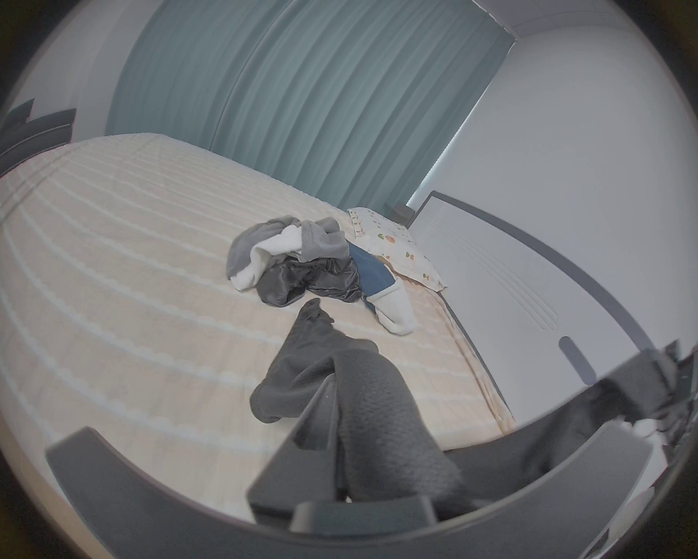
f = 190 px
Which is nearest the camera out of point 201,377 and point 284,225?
point 201,377

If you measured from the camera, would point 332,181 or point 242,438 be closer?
point 242,438

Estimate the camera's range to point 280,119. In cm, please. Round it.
111 centimetres

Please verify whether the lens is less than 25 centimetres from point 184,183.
no

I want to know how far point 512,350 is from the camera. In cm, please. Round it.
45 centimetres

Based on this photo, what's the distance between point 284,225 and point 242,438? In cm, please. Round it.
38 centimetres

